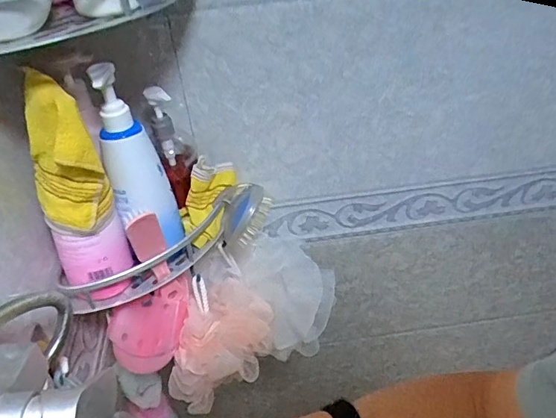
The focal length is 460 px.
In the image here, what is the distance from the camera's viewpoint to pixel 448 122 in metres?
0.575

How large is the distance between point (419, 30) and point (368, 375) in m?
0.773

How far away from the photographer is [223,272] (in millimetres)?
610

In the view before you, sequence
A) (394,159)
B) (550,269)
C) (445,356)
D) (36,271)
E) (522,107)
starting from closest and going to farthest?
(36,271)
(522,107)
(394,159)
(550,269)
(445,356)

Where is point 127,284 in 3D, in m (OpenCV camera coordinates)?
(-0.172, 0.086, 0.530)

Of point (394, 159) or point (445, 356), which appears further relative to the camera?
point (445, 356)

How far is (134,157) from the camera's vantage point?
486mm

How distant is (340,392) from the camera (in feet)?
3.374

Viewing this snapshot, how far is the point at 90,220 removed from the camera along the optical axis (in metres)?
0.461

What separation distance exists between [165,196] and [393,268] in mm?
433

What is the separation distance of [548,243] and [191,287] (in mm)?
586

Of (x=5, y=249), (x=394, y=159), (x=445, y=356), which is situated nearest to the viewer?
(x=5, y=249)

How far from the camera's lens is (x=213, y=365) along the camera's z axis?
1.773 ft

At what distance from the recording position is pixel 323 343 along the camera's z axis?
927 mm

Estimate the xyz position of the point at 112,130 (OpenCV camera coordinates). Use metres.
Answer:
(-0.169, -0.080, 0.474)

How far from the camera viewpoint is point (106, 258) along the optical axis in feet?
1.627

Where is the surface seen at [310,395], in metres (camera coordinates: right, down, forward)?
(0.072, 0.412, 1.024)

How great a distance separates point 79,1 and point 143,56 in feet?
0.437

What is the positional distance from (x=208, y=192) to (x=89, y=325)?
235mm

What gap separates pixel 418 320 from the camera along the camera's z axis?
907 mm

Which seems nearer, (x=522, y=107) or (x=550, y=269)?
(x=522, y=107)

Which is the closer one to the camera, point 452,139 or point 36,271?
point 36,271

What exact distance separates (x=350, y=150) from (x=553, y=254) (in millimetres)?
448
